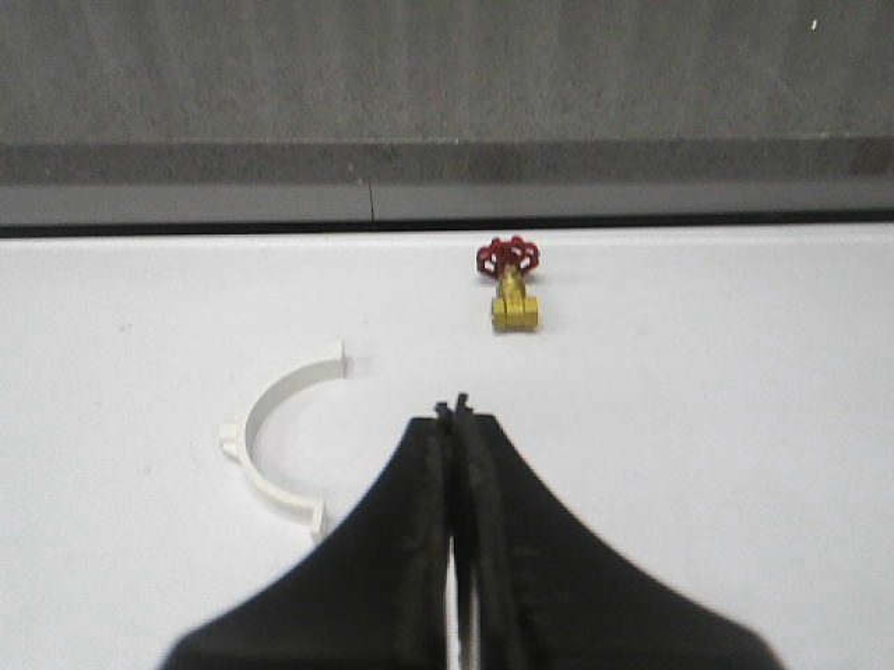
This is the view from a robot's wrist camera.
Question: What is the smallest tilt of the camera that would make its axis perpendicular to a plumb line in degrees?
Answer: 45°

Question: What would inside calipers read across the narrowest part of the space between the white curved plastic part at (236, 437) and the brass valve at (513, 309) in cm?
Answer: 11.3 centimeters

